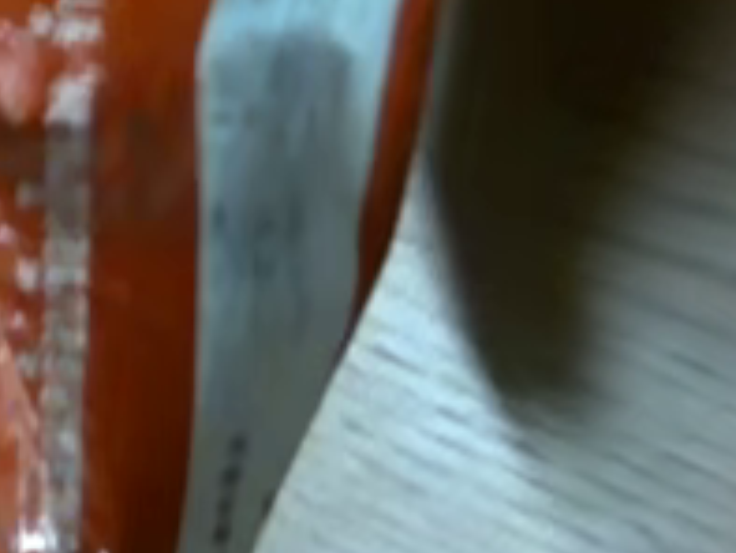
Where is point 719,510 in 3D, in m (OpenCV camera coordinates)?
(0.033, 0.023, 0.131)

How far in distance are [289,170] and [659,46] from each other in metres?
0.053

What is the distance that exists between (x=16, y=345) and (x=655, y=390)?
79 millimetres

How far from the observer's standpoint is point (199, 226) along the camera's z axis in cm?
6.6

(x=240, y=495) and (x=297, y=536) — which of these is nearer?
(x=240, y=495)

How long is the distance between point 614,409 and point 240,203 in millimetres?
72

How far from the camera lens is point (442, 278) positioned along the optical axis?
0.131 m

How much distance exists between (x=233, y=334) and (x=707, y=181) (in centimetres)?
6.2

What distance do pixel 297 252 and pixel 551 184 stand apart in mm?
56

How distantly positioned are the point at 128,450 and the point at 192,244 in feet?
0.038

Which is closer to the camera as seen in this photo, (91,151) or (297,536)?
(91,151)

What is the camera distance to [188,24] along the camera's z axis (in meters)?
0.065

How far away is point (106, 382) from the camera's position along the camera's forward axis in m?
0.064

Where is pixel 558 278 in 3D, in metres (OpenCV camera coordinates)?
(0.018, 0.000, 0.126)

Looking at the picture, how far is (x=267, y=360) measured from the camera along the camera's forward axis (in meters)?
0.070

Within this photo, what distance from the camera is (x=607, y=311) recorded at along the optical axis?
12.6 cm

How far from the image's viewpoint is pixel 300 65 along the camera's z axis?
0.070 meters

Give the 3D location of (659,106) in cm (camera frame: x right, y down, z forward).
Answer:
(2.5, -1.5, 11.5)

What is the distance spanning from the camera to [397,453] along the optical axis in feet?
0.471

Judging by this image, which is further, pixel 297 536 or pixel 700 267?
pixel 297 536

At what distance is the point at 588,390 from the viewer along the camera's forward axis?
0.429 ft

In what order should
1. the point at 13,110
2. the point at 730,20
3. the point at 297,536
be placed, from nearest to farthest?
the point at 13,110 < the point at 730,20 < the point at 297,536

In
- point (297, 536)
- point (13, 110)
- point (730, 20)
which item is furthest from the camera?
point (297, 536)
